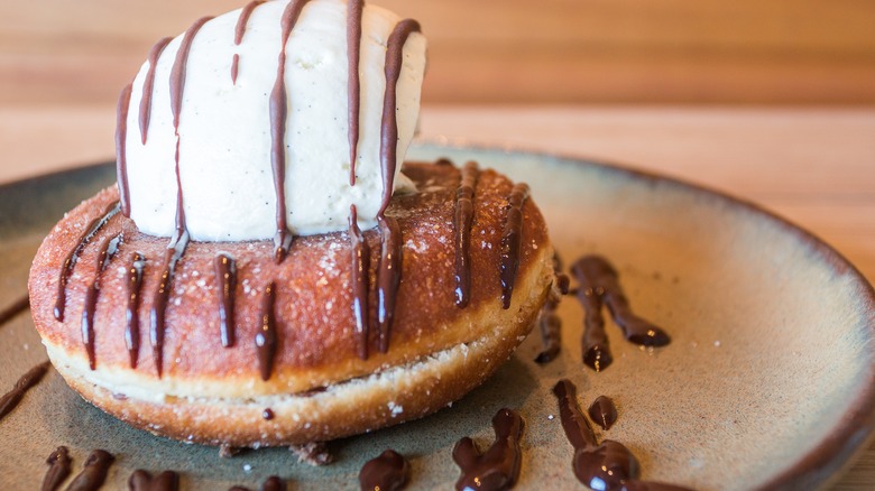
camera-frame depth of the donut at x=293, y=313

Around 19.7 cm.

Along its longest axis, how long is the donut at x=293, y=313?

Around 9.3 cm.

